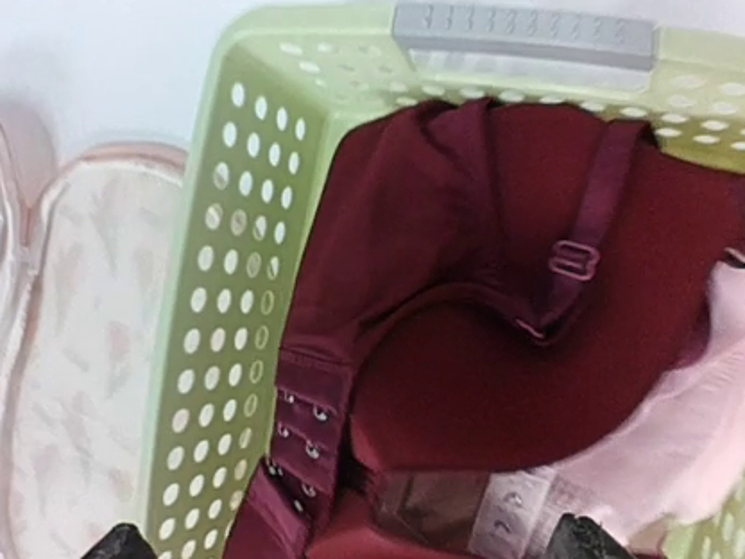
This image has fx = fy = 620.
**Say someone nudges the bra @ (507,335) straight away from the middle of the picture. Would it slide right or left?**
Right

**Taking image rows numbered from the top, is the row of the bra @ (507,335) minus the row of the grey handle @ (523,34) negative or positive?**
Positive

